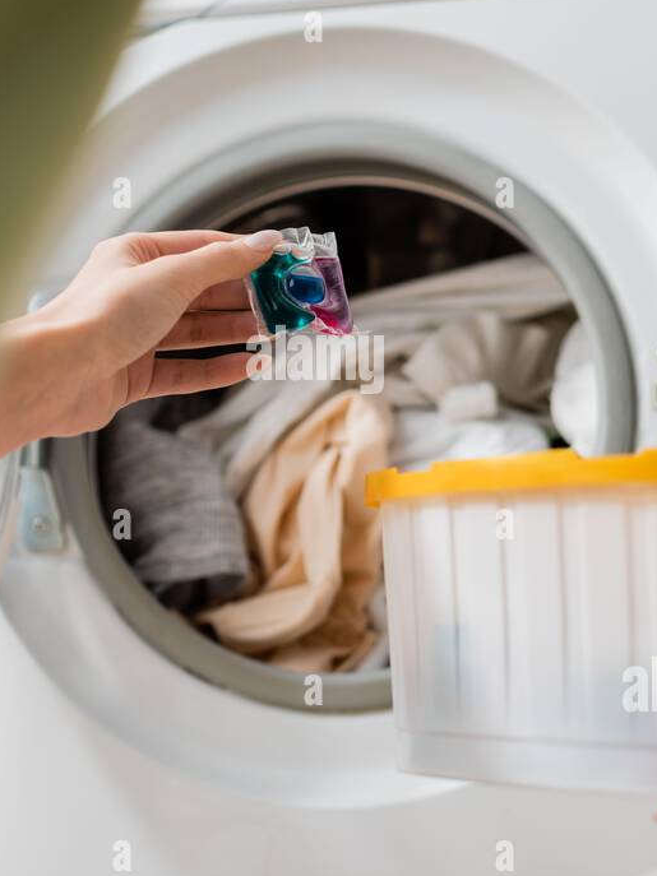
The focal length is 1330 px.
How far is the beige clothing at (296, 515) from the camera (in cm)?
105.2
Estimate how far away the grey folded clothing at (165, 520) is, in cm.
103.4
